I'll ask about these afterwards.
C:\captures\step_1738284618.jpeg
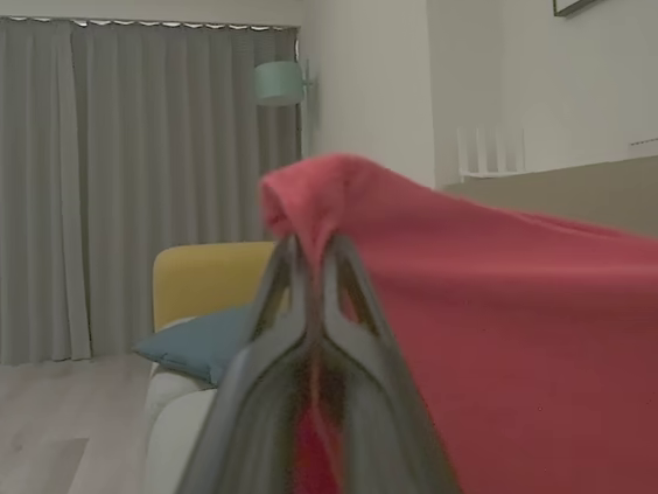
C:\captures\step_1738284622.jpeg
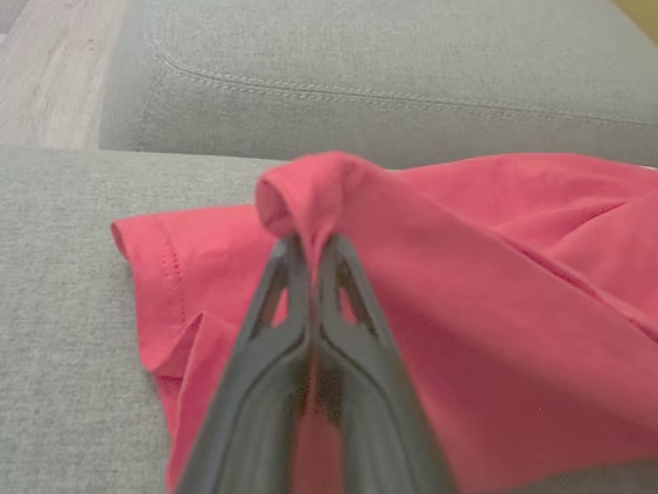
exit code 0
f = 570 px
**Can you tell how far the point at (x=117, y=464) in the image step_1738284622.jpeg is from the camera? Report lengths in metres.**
0.17

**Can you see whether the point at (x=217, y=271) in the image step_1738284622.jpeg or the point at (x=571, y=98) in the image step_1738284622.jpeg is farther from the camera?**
point at (x=571, y=98) in the image step_1738284622.jpeg

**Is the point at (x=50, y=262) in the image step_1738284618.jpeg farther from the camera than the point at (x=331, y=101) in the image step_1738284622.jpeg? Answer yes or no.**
yes

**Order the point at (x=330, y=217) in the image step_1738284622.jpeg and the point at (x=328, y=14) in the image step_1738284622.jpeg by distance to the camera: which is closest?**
point at (x=330, y=217) in the image step_1738284622.jpeg

